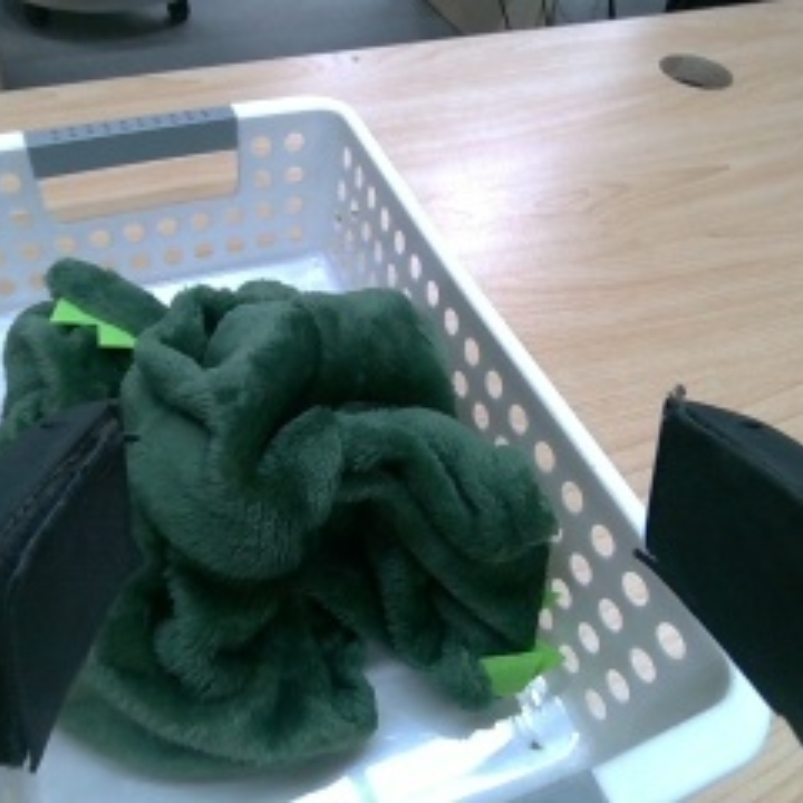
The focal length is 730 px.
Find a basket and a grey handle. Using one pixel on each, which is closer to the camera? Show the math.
Basket: pixel (262, 229), depth ≈ 32.1 cm
Grey handle: pixel (95, 145), depth ≈ 27.0 cm
Compare the depths: 27.0 < 32.1
Closer: grey handle
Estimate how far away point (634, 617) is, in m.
0.18
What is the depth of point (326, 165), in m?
0.30
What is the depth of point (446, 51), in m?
0.49
